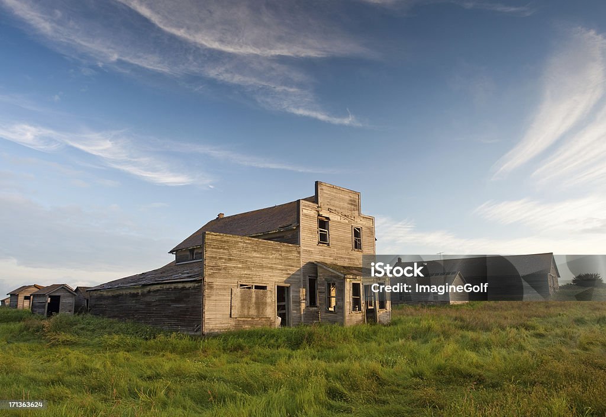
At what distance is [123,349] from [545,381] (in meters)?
14.5

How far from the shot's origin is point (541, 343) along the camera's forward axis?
53.4ft

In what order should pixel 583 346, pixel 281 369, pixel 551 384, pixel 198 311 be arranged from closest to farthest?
pixel 551 384 → pixel 281 369 → pixel 583 346 → pixel 198 311

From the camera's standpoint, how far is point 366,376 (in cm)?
1046

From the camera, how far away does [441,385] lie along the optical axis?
10.1m

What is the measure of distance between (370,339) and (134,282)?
14273 millimetres

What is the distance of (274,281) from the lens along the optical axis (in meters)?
21.6

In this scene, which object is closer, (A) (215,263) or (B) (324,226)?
(A) (215,263)

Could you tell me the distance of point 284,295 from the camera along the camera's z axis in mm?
23047

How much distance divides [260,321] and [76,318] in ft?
37.2

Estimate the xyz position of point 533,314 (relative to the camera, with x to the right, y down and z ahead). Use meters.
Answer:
(14.65, 6.75, 26.45)

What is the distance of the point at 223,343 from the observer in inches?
662

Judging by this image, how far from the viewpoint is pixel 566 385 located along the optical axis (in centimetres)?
909

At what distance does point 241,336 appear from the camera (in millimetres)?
18375

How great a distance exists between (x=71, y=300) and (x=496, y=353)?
1244 inches

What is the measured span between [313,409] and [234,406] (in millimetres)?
1521

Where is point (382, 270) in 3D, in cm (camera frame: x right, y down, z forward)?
(496, 392, 2616)

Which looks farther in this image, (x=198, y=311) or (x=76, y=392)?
(x=198, y=311)

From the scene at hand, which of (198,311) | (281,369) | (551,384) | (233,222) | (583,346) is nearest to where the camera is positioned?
(551,384)

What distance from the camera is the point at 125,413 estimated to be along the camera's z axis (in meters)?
7.91

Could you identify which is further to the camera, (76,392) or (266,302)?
(266,302)

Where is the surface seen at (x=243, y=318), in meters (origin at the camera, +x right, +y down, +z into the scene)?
(-2.83, 5.25, 19.78)

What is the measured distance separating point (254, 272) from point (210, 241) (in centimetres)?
296
